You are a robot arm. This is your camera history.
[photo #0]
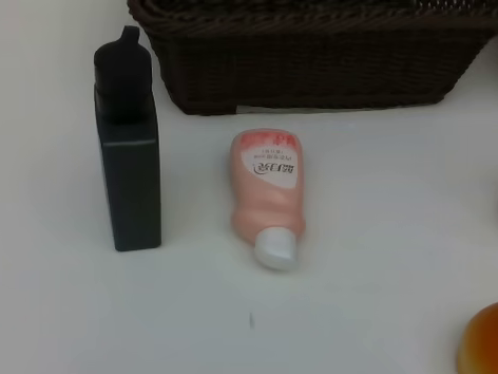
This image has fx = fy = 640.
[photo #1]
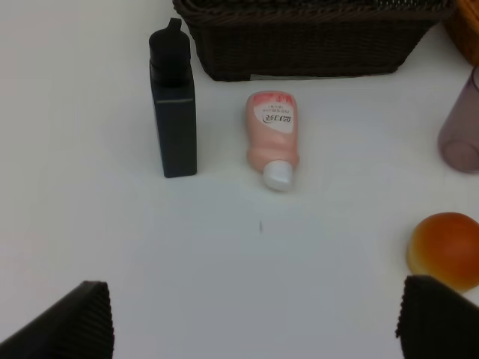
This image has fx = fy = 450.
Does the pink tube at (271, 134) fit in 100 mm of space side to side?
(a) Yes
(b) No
(a)
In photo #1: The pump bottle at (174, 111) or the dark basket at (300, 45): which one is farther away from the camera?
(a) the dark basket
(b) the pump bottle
(a)
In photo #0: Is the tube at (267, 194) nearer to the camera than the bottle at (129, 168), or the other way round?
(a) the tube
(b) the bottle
(b)
